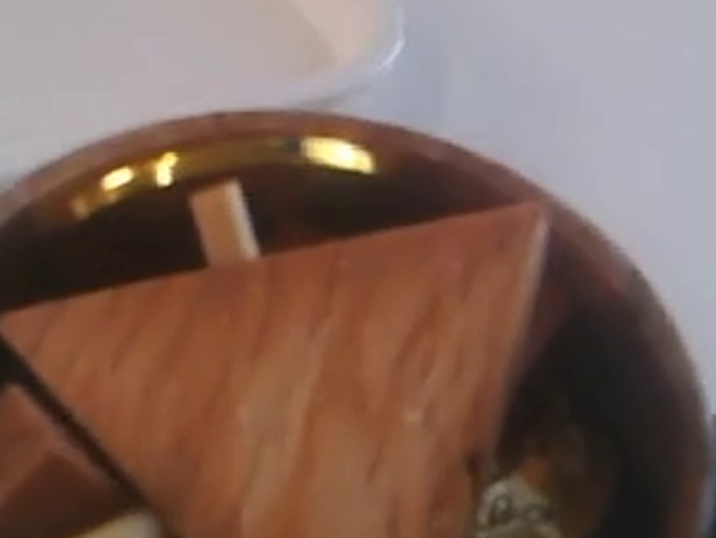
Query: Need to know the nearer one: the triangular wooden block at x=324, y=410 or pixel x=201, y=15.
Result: The triangular wooden block at x=324, y=410.
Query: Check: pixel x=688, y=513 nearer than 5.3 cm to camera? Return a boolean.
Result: False
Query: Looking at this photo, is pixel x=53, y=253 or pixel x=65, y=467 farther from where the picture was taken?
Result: Pixel x=53, y=253.
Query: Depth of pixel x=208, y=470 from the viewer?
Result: Approximately 8.6 cm.
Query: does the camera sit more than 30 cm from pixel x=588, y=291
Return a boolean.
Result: False
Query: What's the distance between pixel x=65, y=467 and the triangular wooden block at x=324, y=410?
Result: Approximately 2.0 cm.
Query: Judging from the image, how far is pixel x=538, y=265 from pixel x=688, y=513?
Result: Approximately 2.4 cm.
